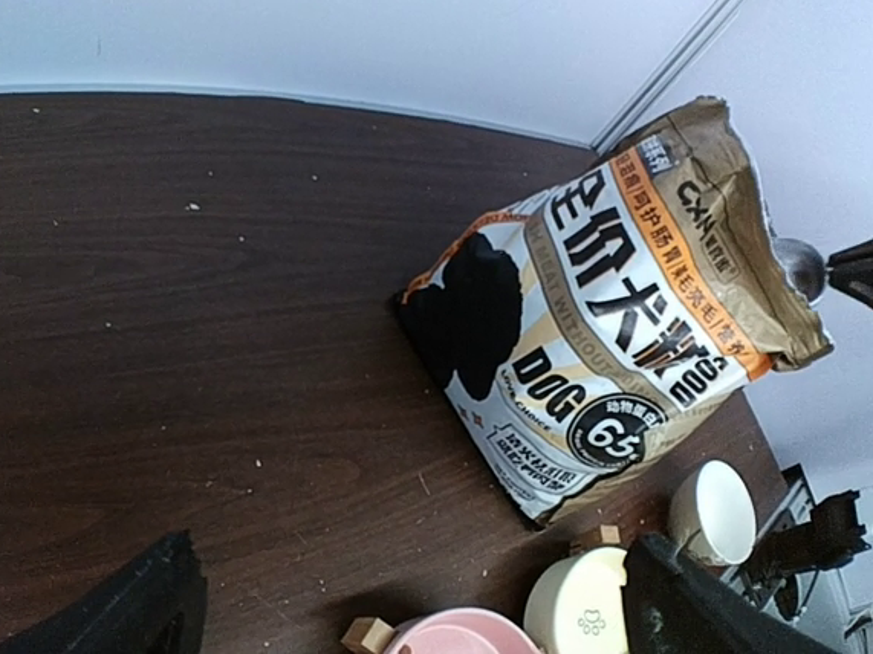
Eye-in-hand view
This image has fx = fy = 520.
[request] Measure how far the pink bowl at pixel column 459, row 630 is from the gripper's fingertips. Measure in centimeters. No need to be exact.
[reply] About 26 cm.
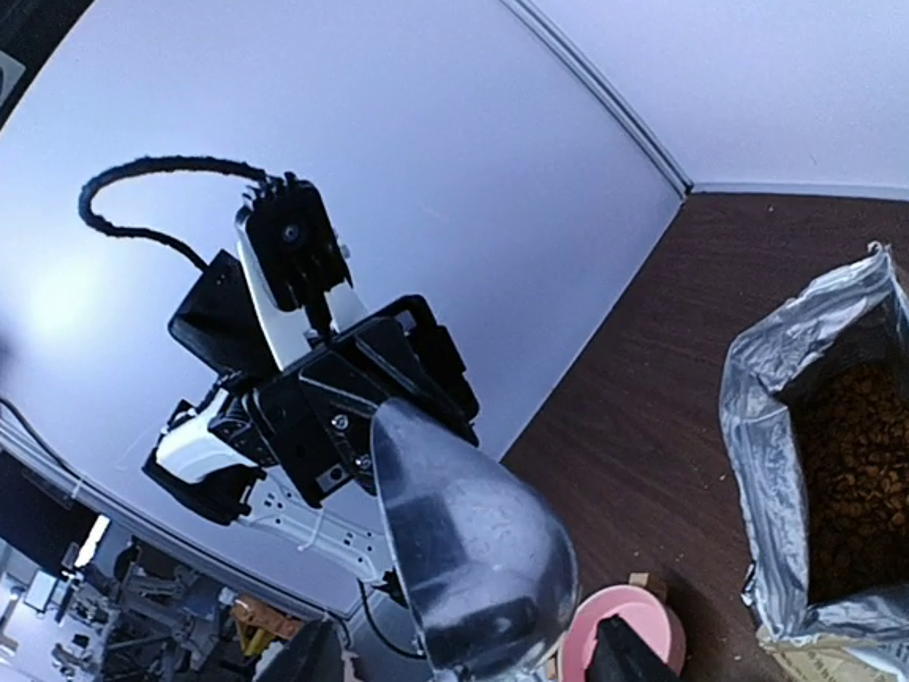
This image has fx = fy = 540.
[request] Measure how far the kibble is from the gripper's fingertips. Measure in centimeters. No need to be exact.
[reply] About 27 cm.
